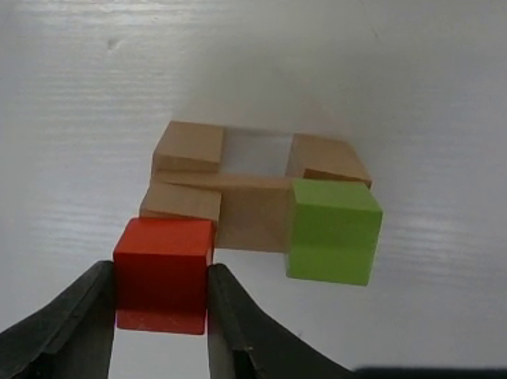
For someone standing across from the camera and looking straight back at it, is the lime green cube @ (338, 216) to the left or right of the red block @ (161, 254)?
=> left
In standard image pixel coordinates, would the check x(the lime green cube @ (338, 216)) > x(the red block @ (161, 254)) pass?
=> yes
